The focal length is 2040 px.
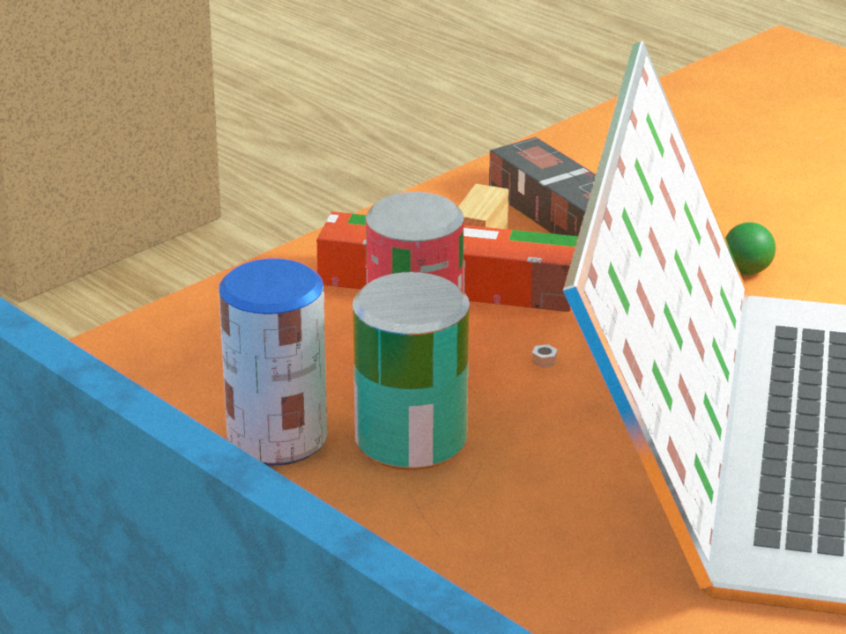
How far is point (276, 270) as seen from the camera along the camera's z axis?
1297mm

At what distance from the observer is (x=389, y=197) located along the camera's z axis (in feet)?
4.541

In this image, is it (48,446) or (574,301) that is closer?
(48,446)

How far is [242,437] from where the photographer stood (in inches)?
51.80

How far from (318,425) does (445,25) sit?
8.372ft

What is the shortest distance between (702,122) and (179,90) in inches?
53.40

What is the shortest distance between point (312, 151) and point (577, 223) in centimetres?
181.9

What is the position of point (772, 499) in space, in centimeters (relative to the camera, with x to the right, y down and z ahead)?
(21.8, 11.4, 127.1)

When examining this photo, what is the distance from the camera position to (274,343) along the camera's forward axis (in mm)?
1272

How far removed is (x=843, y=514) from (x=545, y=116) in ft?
7.379

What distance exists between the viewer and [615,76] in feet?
11.819

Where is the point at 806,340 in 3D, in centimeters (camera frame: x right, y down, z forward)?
(27.1, 1.6, 143.5)

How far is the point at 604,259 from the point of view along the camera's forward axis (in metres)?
1.177

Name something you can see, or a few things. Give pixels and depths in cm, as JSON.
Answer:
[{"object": "ball", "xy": [751, 246], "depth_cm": 151.6}]

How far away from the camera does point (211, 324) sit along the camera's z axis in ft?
4.845

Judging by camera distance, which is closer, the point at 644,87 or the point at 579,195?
the point at 644,87

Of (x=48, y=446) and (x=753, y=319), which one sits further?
(x=753, y=319)

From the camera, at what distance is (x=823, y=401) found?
136.9 centimetres
